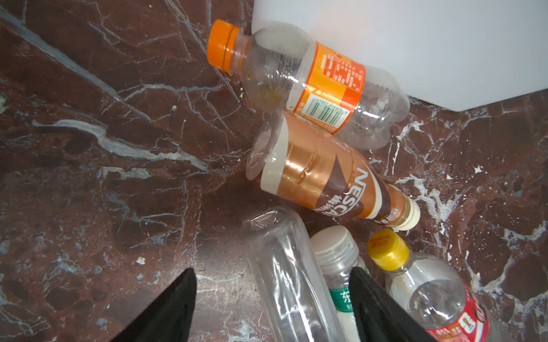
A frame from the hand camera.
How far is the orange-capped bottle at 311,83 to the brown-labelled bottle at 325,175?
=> around 60 mm
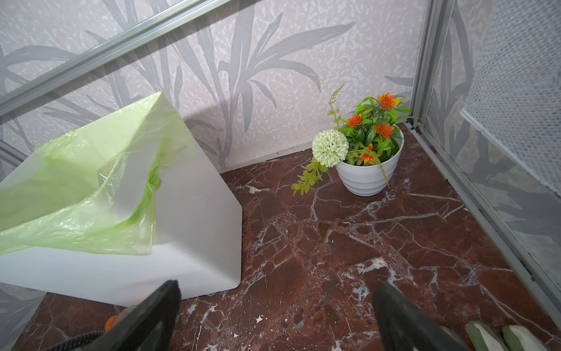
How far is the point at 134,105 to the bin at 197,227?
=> around 222 mm
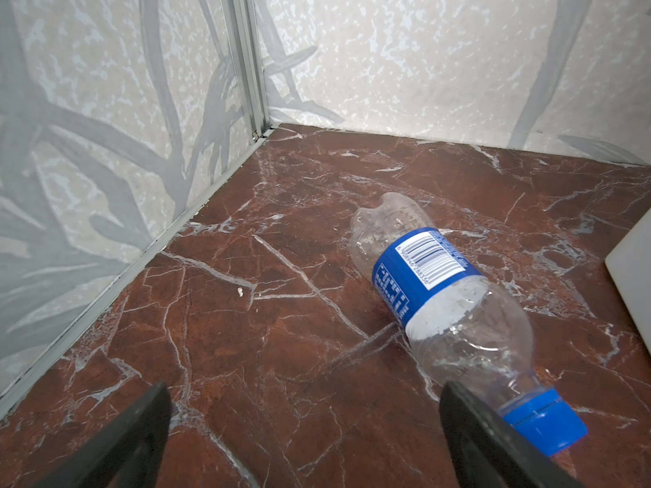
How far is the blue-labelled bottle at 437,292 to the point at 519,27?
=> around 337 mm
